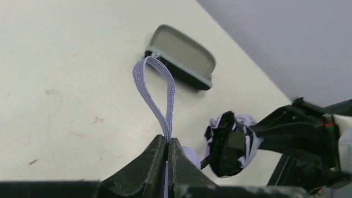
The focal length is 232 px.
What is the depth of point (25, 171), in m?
0.338
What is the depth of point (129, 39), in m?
0.572
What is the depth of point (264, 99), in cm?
72.2
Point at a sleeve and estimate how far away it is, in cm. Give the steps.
Position in the image: (182, 54)
Edge pixels: (151, 36), (211, 77)
Span in the image = sqrt((211 - 151)^2 + (77 - 36)^2) = 73 px
Real span: about 18.3 cm
Depth = focal length * real span / span in the image = 232 * 18.3 / 73 = 58.2 cm
